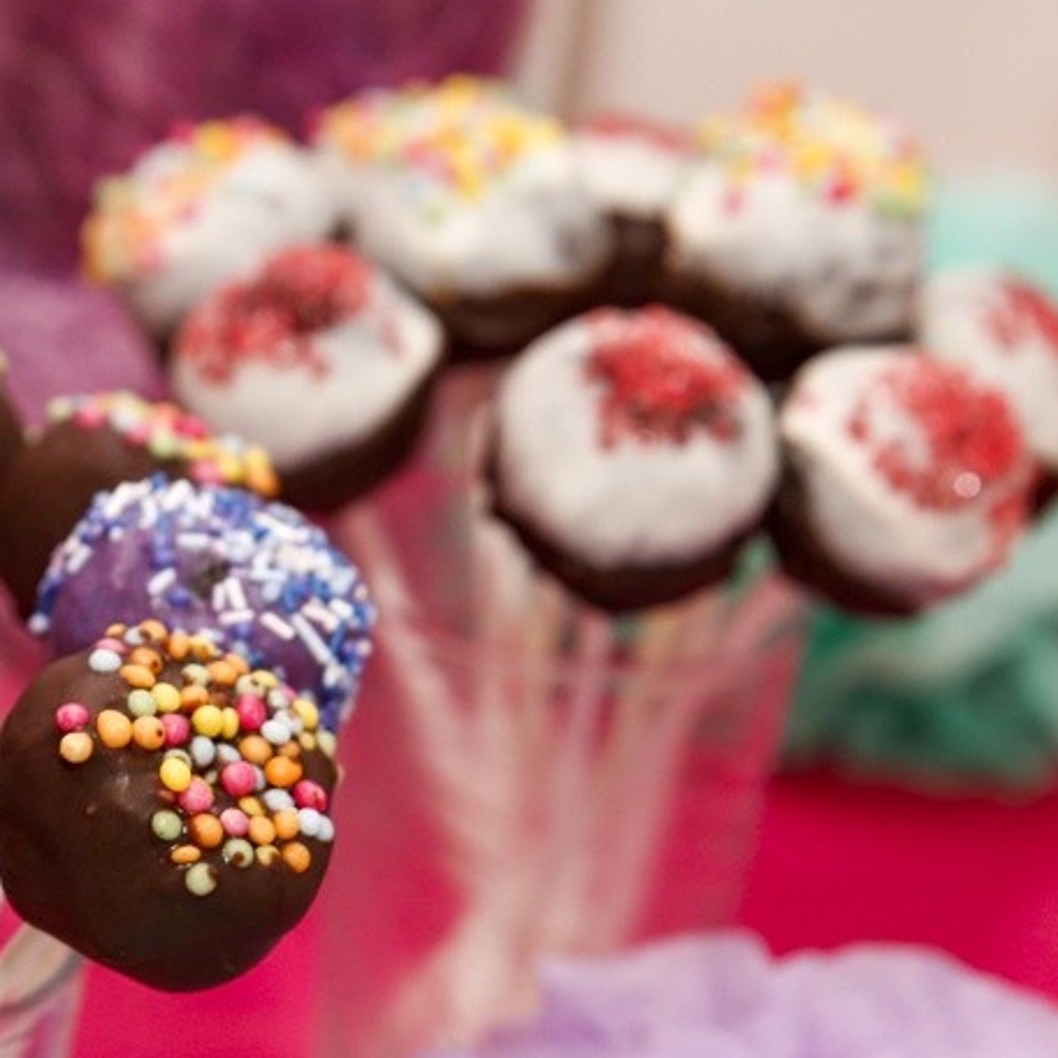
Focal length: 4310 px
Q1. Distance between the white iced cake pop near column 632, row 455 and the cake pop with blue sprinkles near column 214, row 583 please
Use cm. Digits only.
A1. 8

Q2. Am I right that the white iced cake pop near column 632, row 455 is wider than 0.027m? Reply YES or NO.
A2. YES.

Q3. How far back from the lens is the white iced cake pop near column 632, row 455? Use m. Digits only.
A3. 0.56

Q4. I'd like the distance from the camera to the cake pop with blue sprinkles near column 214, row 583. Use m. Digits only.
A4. 0.50

